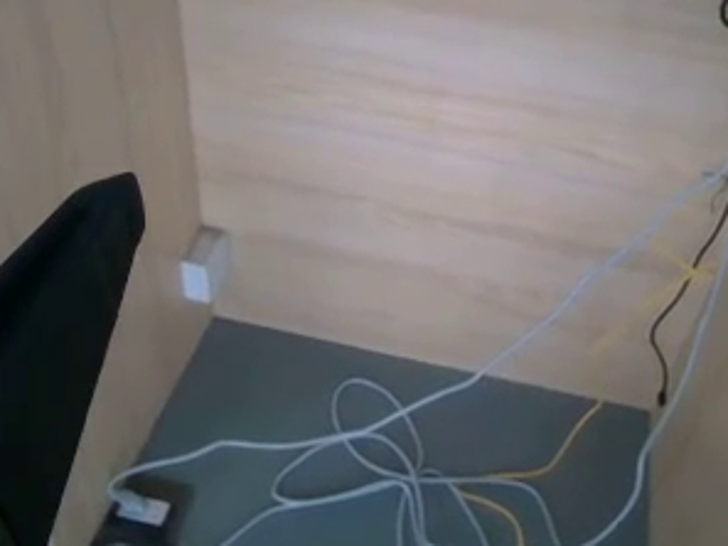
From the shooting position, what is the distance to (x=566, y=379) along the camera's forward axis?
51.58 inches

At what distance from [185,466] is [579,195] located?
67.8cm

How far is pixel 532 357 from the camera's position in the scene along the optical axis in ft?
4.237

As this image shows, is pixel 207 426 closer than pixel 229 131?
No

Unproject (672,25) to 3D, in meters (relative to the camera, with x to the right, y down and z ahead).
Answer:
(0.339, -0.272, 0.868)

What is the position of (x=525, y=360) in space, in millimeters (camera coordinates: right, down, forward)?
(257, 138, 1299)

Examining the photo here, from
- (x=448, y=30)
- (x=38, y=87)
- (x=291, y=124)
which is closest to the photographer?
(x=38, y=87)

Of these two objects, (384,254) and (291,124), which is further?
(384,254)

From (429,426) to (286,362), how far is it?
250mm

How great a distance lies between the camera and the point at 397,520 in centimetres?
116.8

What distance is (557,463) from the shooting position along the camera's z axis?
1220 mm

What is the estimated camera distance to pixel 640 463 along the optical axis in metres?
1.217

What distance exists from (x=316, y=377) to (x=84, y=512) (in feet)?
1.270

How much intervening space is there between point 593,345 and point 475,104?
0.459 meters

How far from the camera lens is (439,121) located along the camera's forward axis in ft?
3.336

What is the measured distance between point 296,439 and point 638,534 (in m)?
0.510

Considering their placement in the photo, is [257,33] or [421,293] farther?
[421,293]

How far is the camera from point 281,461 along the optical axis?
3.997 feet

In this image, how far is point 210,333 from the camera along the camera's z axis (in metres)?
1.351

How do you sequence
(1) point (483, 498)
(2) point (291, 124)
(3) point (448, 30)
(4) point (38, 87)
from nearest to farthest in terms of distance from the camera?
(4) point (38, 87) < (3) point (448, 30) < (2) point (291, 124) < (1) point (483, 498)

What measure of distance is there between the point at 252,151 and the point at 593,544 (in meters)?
0.722

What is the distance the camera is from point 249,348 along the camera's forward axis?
1338 millimetres

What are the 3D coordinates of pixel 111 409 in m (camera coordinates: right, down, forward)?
(-0.330, 0.178, 1.097)
